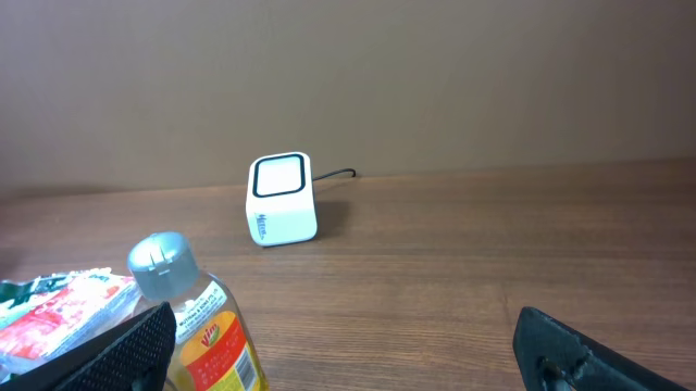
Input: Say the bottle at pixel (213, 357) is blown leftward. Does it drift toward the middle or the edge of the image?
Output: the edge
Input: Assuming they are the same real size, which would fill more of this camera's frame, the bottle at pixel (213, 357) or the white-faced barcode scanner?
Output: the bottle
